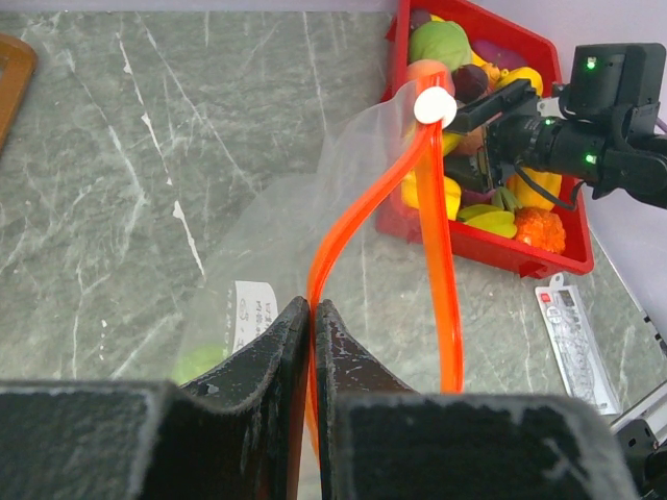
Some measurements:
- point [577, 222] z-depth: 59.5 cm
- camera depth of point [513, 31]: 73.3 cm
- more remote of point [542, 23] and point [228, 140]: Point [542, 23]
- distance from camera to point [418, 361]: 51.0 cm
- depth at point [83, 101]: 48.6 cm
- point [106, 161] depth (from camera): 46.9 cm
- real distance point [106, 161] to point [418, 361]: 40.3 cm
